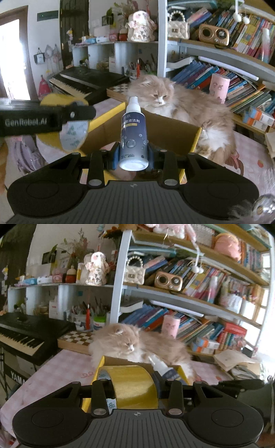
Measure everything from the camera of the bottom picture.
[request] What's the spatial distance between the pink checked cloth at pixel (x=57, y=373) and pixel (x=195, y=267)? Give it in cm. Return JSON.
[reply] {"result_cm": 73.7}
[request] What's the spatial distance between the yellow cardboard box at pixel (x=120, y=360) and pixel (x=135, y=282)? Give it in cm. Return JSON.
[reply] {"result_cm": 41.5}
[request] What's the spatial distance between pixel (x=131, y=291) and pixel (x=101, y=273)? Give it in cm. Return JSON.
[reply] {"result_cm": 31.2}
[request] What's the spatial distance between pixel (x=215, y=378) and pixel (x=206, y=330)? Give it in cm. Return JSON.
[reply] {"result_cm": 30.7}
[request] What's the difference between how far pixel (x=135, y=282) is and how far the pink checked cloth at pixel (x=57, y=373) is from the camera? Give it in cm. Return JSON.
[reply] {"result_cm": 18.7}
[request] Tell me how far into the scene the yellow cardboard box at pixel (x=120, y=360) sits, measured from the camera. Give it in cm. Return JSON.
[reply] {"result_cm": 37.2}
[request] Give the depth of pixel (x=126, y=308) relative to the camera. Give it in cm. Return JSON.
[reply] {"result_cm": 66.6}
